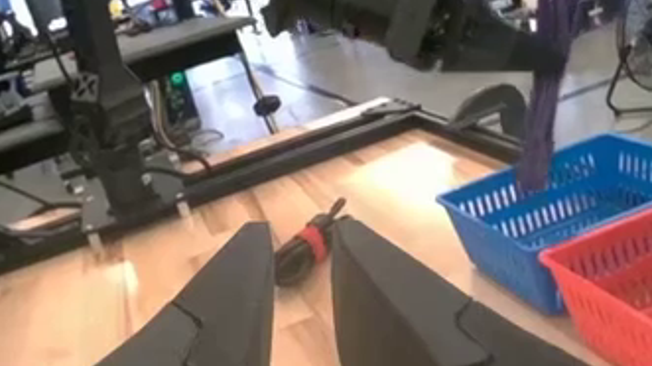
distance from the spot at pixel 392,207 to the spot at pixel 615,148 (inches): 7.8
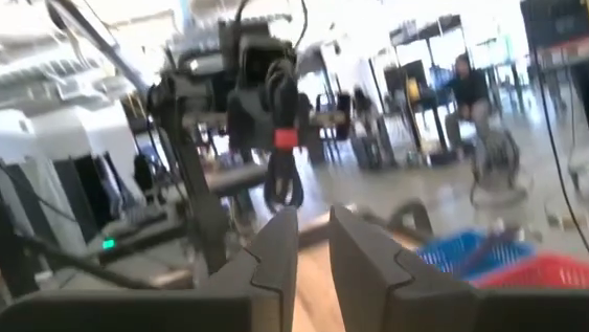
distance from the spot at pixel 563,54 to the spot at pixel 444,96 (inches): 79.6
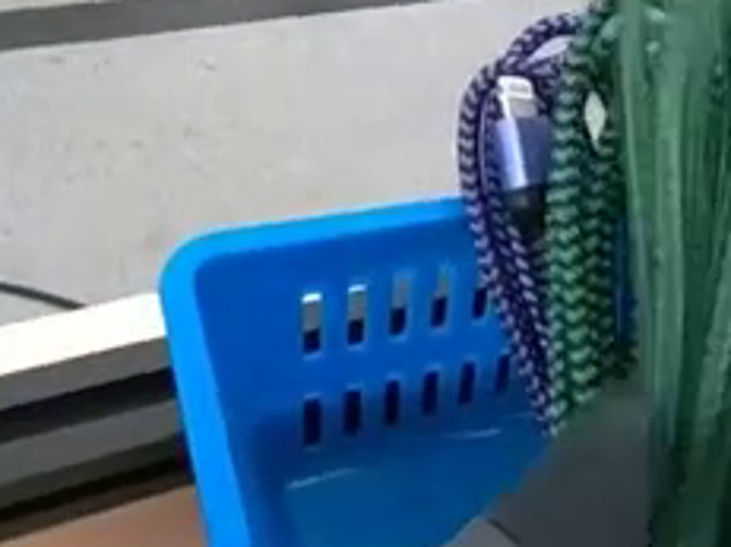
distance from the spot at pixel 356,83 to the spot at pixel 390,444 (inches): 50.9
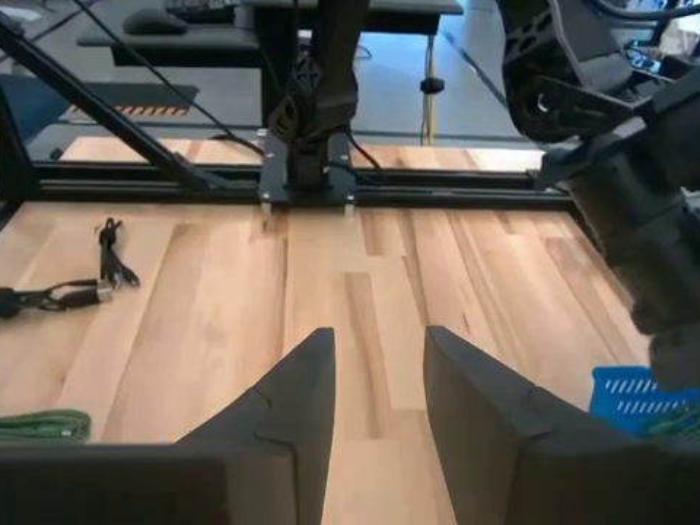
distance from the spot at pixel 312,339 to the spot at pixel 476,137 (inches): 117.5
